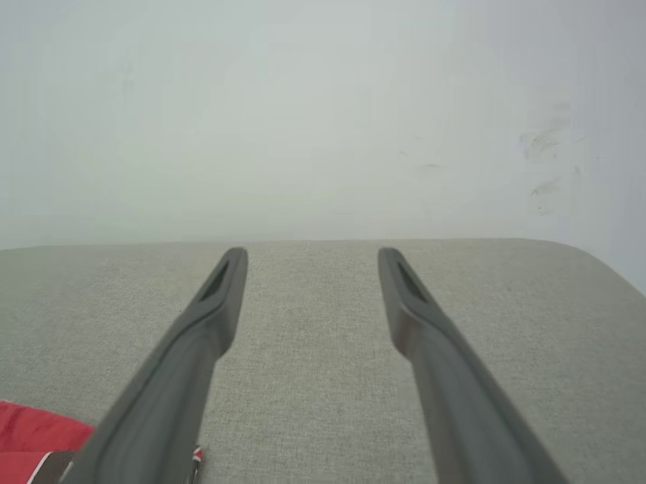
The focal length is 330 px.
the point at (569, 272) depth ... 40.7 centimetres
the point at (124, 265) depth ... 47.4 centimetres
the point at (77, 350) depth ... 32.0 centimetres
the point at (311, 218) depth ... 67.4 centimetres
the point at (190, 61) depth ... 55.5 centimetres
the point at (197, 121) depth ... 60.1 centimetres
